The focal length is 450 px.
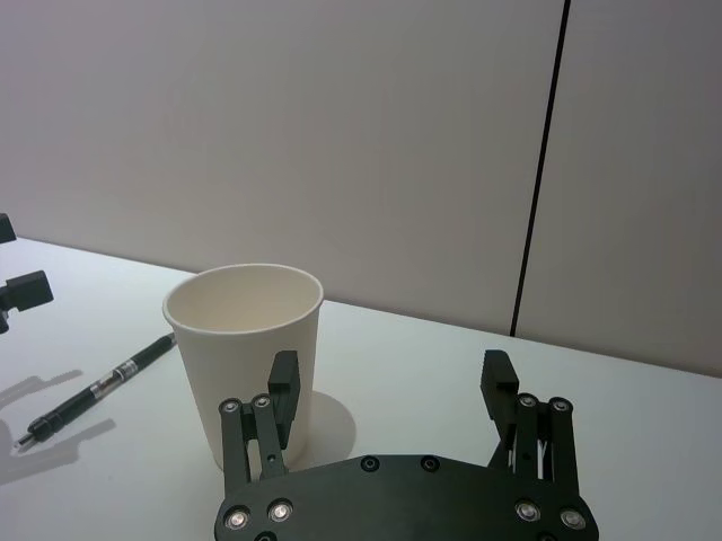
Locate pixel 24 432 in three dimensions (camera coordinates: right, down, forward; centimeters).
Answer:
(-23.4, 11.2, 30.4)

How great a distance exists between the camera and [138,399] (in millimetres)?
337

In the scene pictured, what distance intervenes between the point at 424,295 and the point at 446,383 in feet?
0.377

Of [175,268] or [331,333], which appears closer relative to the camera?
[331,333]

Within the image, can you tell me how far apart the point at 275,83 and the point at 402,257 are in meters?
0.208

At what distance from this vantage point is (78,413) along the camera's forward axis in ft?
1.044

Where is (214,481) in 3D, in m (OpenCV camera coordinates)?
(-0.091, 0.131, 0.271)

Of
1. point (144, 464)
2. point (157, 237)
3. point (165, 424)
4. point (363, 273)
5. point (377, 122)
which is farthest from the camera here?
point (157, 237)

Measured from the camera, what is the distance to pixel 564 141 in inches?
13.88

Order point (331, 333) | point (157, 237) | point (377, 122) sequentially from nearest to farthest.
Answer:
point (377, 122) < point (331, 333) < point (157, 237)

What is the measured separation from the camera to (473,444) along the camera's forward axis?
0.300 meters

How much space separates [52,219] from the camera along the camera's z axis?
24.32 inches

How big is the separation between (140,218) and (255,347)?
418mm

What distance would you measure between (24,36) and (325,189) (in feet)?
1.327

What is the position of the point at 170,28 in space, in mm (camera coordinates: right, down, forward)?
(-193, -243, 440)

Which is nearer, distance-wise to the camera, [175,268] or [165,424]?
[165,424]

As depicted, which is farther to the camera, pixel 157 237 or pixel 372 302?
pixel 157 237

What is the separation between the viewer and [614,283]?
1.246 feet

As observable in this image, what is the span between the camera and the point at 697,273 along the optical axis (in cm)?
35.3

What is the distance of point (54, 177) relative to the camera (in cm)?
58.4

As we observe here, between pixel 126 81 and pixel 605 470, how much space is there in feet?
1.876

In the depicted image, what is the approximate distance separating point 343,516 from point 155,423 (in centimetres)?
26.3

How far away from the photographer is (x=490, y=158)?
37.9 cm
